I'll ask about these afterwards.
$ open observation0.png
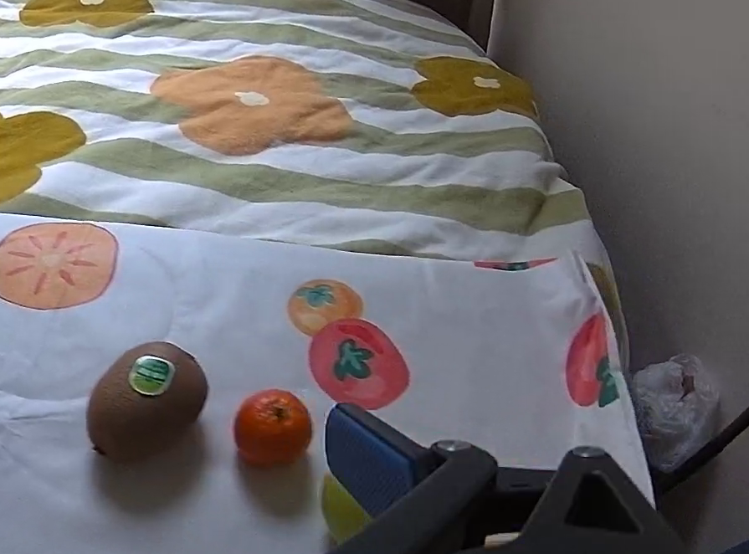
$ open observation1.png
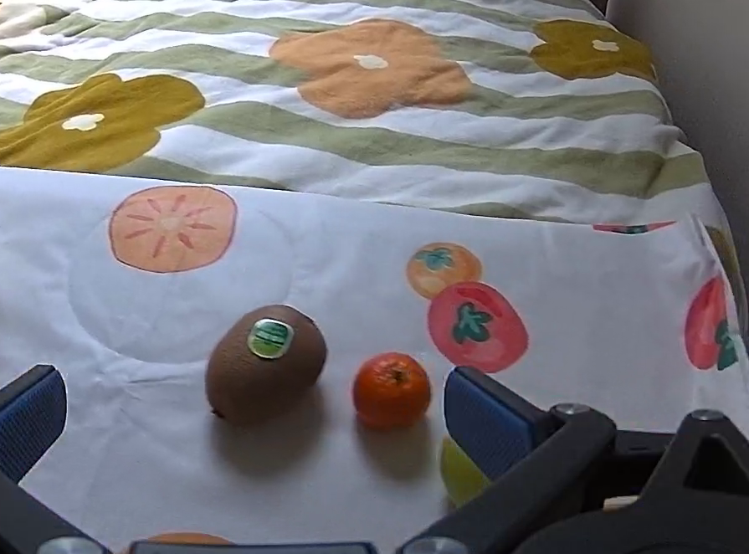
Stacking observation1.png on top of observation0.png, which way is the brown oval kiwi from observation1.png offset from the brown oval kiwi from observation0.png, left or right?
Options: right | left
right
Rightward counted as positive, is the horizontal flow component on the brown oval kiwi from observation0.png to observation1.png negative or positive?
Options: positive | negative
positive
